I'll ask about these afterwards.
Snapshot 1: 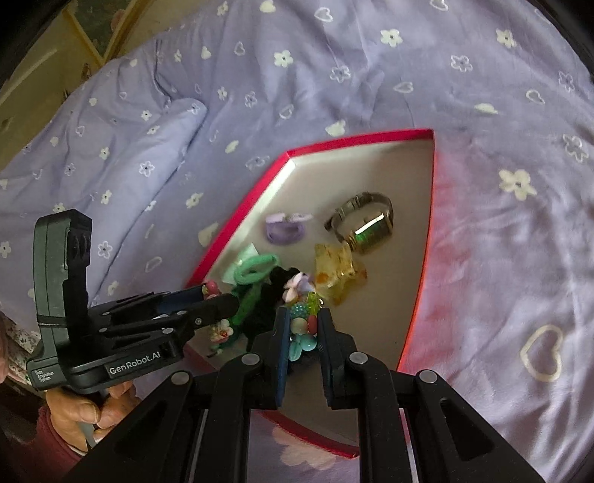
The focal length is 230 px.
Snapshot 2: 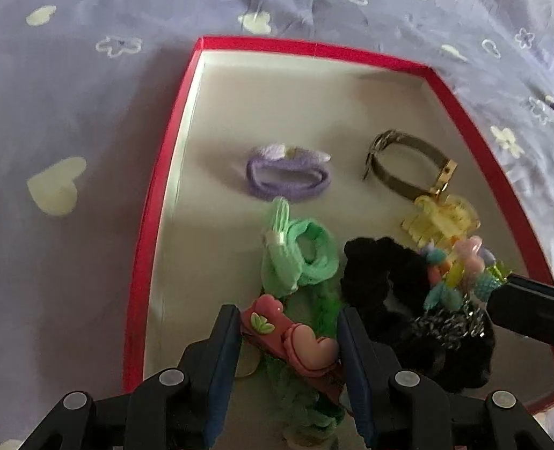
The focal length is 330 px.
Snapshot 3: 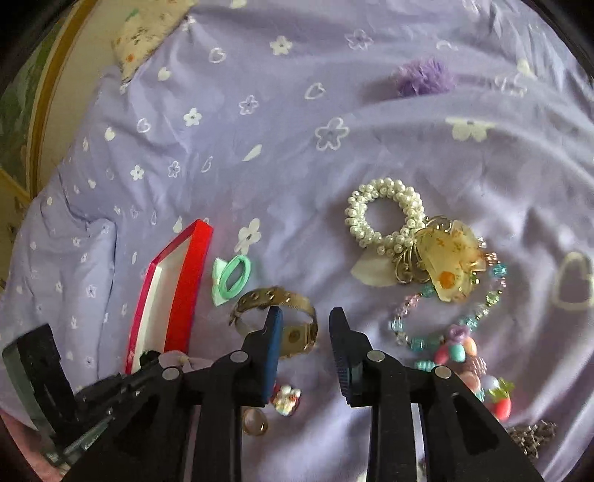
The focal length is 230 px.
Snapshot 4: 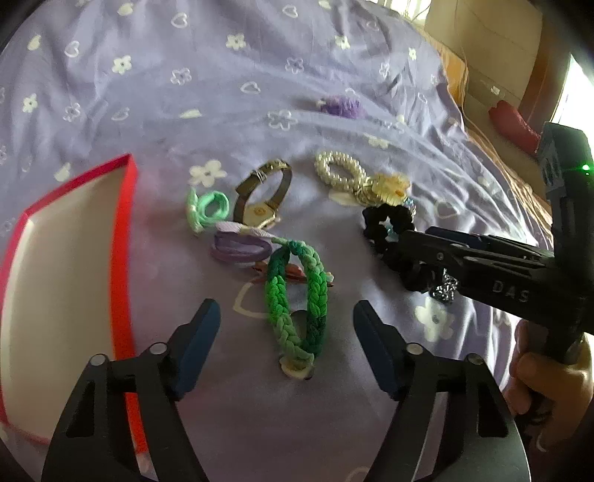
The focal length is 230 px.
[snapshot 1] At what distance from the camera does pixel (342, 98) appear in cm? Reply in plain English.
It's roughly 36.2cm from the lens.
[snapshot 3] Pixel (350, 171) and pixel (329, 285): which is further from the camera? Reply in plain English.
pixel (350, 171)
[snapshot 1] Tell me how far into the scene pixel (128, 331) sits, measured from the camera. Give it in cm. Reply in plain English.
That's 10.8cm.
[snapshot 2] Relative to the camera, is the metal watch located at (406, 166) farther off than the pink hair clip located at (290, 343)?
Yes.
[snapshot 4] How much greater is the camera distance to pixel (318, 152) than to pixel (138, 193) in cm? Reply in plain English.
Pixel (318, 152) sits 5.9cm further back.
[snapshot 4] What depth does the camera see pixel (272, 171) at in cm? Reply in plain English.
Roughly 16.5cm.
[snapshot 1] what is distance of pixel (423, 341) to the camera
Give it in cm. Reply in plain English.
11.1cm from the camera.
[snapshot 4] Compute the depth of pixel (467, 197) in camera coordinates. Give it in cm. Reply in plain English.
Its depth is about 27.0cm.
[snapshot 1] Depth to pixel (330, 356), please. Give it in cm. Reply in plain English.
7.8cm or so.
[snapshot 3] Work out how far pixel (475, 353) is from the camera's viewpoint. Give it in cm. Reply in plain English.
Approximately 8.1cm.
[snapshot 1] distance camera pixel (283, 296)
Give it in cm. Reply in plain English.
About 13.8cm.
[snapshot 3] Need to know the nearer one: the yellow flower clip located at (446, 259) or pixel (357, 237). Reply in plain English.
The yellow flower clip located at (446, 259), it seems.
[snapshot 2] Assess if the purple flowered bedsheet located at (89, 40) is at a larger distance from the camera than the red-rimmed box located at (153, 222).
Yes.
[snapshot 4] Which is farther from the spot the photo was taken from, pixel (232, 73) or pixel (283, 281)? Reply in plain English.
It would be pixel (232, 73).
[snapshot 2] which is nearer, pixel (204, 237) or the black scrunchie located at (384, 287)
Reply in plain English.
The black scrunchie located at (384, 287).
